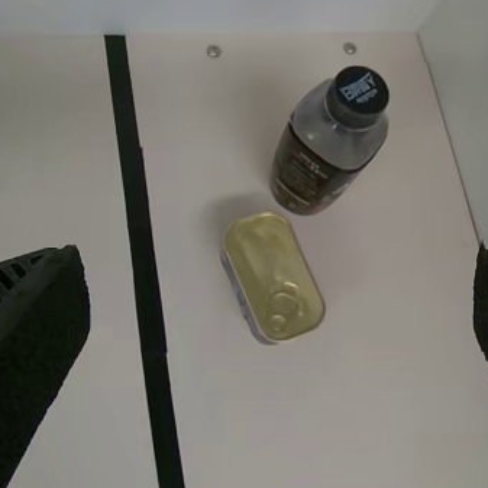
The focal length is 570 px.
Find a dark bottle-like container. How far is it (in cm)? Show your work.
Pixel: (336, 131)
Opposite edges: (295, 109), (362, 169)
Size in the image = sqrt((362 - 295)^2 + (169 - 109)^2) = 90 px
True size: about 6.4 cm
Depth = focal length * true size / size in the image = 570 * 6.4 / 90 = 40.5 cm
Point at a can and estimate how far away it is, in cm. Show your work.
Pixel: (265, 264)
Opposite edges: (244, 219), (295, 335)
Size in the image = sqrt((295 - 244)^2 + (335 - 219)^2) = 127 px
True size: about 9.9 cm
Depth = focal length * true size / size in the image = 570 * 9.9 / 127 = 44.4 cm
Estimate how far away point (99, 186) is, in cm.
47.3
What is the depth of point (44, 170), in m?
0.47
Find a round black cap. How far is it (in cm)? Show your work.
Pixel: (358, 87)
Opposite edges: (337, 78), (387, 104)
Size in the image = sqrt((387 - 337)^2 + (104 - 78)^2) = 56 px
True size: about 3.7 cm
Depth = focal length * true size / size in the image = 570 * 3.7 / 56 = 37.7 cm
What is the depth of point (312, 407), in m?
0.46
